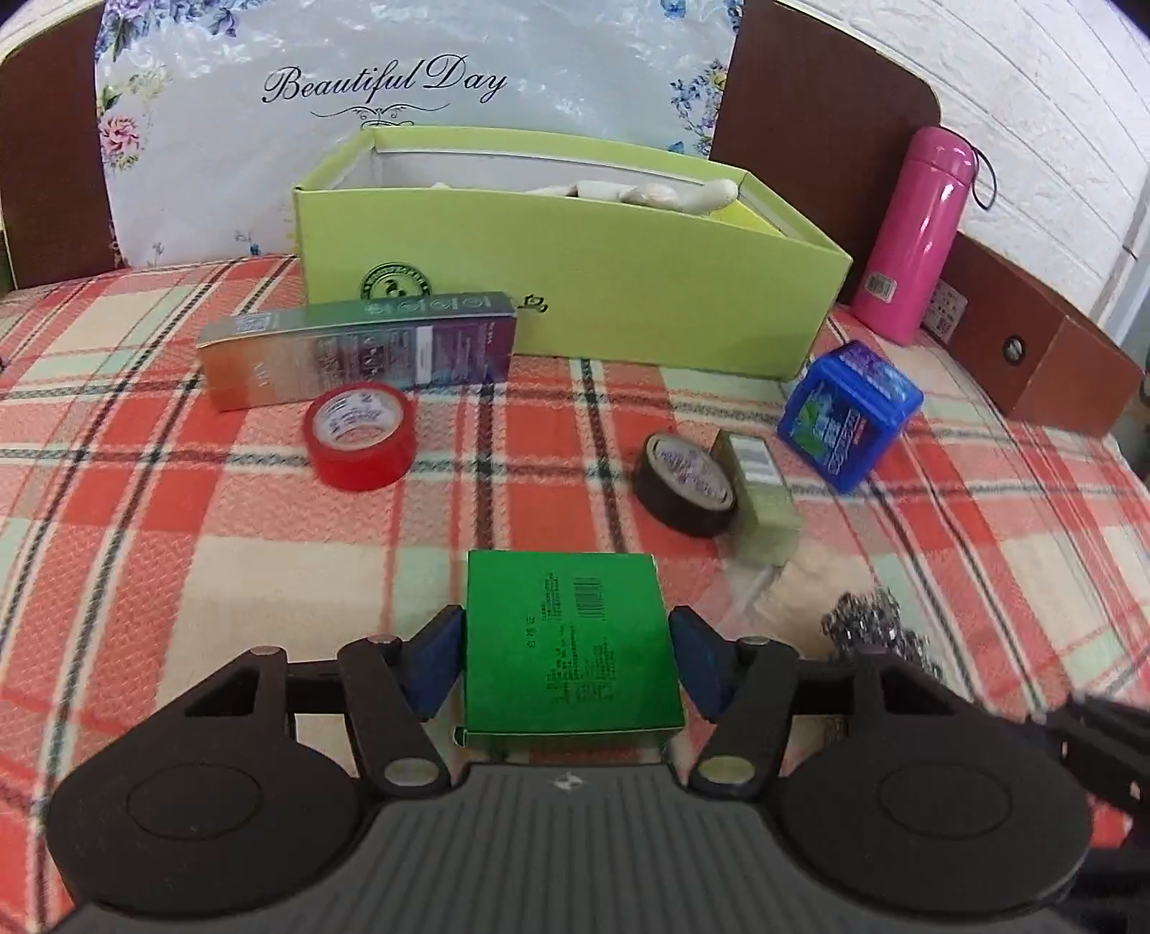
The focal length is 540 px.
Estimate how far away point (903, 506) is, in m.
0.25
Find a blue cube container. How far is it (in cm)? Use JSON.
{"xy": [849, 417], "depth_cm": 22.9}
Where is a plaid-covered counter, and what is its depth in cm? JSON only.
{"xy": [180, 518], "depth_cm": 17.2}
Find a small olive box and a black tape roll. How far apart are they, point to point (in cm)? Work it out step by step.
Small olive box: pixel (764, 496), depth: about 19.6 cm
Black tape roll: pixel (687, 486), depth: about 20.5 cm
Difference across the image: about 2.9 cm
Depth difference = 20.5 - 19.6 = 0.9 cm
Straight-line distance = sqrt(difference across the image^2 + depth difference^2) = sqrt(2.9^2 + 0.9^2) = 3.0 cm
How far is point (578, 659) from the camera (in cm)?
13.1
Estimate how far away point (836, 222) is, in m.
0.38
